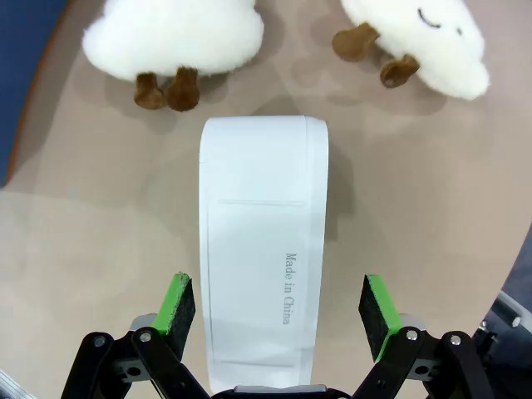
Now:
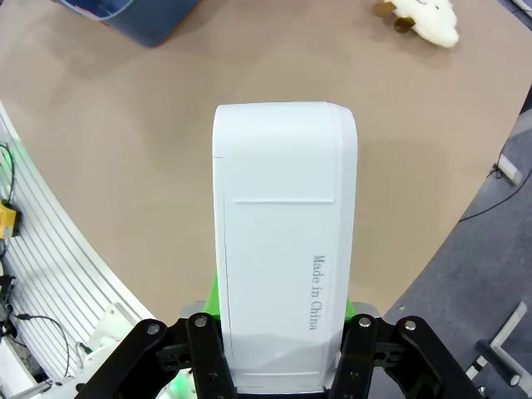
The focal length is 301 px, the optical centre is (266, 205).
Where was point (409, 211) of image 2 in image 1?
hidden
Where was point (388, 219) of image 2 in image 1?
hidden
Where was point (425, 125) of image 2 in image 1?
[435, 240]
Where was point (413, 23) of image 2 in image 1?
[416, 67]
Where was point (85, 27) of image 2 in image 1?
out of view
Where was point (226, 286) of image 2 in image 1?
moved
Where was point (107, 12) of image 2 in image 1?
out of view
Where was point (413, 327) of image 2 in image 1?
on the gripper
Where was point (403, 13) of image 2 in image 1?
[396, 46]
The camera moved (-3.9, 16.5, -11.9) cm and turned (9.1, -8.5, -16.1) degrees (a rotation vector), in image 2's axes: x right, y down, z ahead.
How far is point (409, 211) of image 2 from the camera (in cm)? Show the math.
In image 1: hidden, so can't triangulate
Depth: about 27.5 cm
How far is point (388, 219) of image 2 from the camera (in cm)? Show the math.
In image 1: hidden, so can't triangulate
Depth: about 27.9 cm
